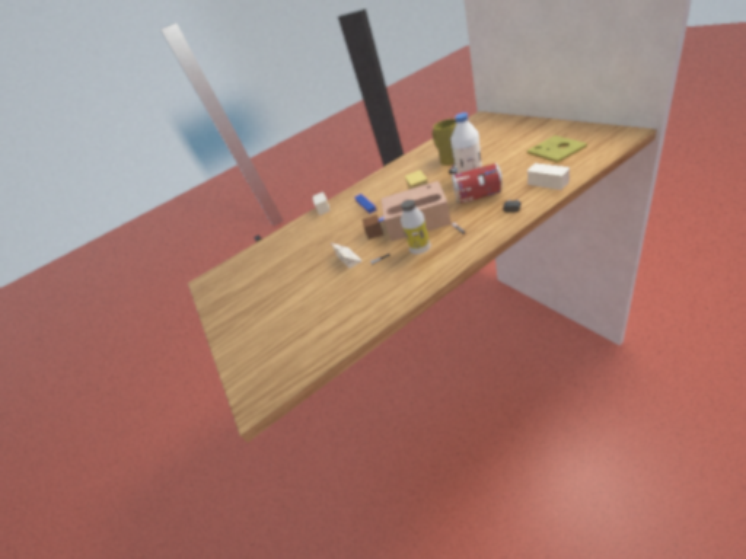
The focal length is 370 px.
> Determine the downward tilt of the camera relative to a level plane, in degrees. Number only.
38
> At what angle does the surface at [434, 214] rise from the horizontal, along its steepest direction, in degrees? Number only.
89
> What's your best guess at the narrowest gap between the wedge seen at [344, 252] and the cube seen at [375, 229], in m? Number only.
0.053
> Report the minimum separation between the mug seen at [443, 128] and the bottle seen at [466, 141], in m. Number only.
0.078
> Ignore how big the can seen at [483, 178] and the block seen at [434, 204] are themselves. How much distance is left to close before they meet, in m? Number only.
0.032
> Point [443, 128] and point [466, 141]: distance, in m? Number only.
0.149
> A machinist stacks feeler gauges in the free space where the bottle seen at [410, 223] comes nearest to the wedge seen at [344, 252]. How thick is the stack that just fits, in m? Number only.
0.117
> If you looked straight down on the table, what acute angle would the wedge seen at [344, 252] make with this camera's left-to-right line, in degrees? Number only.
61
